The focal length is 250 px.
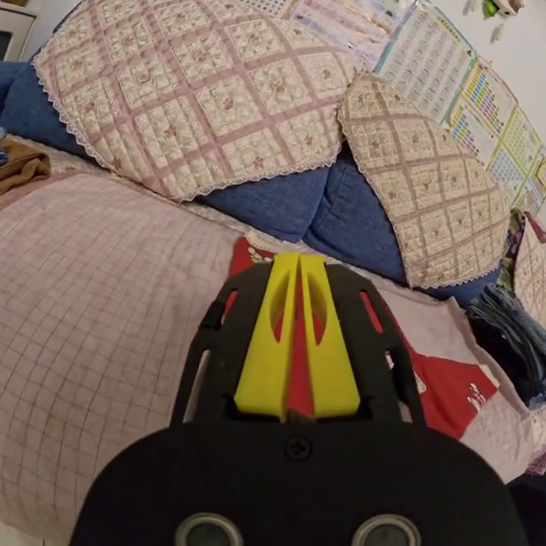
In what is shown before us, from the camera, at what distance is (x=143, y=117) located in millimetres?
529

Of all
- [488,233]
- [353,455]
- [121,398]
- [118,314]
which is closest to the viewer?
[353,455]

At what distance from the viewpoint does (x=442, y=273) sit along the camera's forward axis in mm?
841

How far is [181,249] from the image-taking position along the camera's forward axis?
0.480 m

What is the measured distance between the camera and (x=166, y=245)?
1.538 ft

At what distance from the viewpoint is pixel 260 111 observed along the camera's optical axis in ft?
1.986

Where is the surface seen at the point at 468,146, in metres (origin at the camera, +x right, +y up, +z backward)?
(1.174, 0.761, -1.091)

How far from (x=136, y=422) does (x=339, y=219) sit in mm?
746

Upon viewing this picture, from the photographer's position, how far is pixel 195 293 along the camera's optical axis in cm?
39.6

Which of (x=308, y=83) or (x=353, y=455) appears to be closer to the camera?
(x=353, y=455)

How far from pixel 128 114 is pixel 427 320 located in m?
1.091

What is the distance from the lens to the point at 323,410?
6.2cm

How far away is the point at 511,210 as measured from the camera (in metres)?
1.047

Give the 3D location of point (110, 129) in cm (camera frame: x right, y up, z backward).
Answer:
(-44.1, 36.3, -51.6)

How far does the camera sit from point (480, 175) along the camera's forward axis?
0.815 m

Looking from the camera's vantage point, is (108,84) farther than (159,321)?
Yes

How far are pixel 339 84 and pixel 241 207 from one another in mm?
525

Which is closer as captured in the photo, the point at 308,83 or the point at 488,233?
the point at 308,83

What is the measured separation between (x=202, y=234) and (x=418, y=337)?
628 millimetres

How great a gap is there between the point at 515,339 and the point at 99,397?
1050mm

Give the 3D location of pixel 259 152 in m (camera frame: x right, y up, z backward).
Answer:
(-0.042, 0.322, -0.625)

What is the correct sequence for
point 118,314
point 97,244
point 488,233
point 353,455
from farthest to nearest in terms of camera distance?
point 488,233
point 97,244
point 118,314
point 353,455

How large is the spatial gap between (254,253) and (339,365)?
1.678 ft
